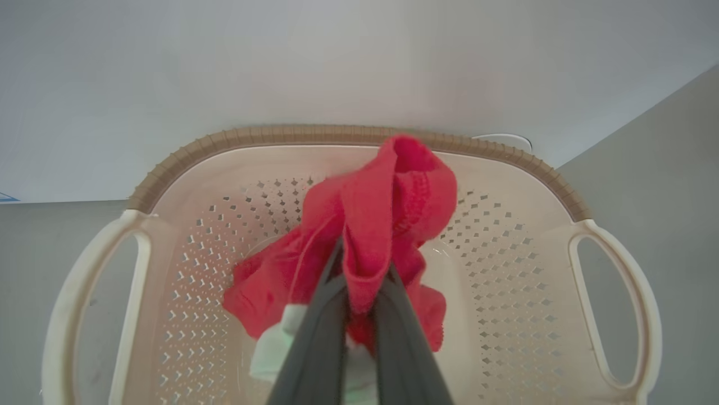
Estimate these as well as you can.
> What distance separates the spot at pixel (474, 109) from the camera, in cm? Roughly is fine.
About 20 cm.
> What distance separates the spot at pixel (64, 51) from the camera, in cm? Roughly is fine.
About 12 cm.
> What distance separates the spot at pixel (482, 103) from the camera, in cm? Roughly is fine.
About 20 cm.
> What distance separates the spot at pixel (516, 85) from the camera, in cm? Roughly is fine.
About 18 cm.
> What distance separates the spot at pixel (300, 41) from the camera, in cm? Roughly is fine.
About 14 cm.
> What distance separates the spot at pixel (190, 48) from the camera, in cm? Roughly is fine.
About 13 cm.
